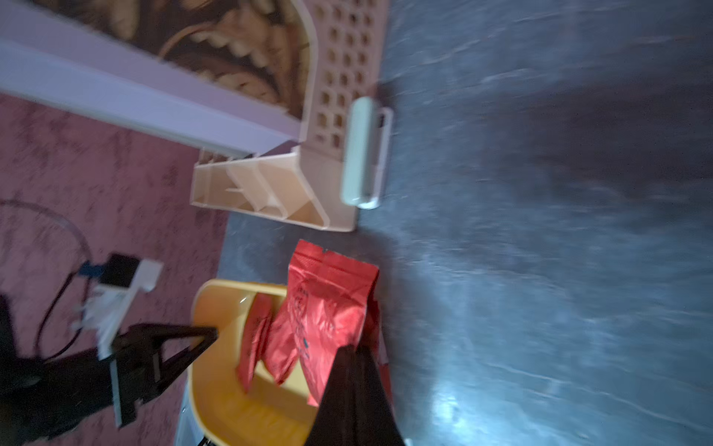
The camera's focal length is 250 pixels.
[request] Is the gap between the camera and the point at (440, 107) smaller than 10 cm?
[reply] no
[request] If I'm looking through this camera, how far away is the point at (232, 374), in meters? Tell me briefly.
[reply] In camera coordinates, the point at (232, 374) has a depth of 0.336 m.
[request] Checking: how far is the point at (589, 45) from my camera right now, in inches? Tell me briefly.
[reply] In this image, the depth of the point at (589, 45) is roughly 7.0 in.
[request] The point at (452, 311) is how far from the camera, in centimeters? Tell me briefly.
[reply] The distance from the camera to the point at (452, 311) is 22.1 cm.
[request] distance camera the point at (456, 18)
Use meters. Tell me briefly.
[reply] In camera coordinates, the point at (456, 18) has a depth of 0.256 m.
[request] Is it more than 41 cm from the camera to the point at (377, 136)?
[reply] no
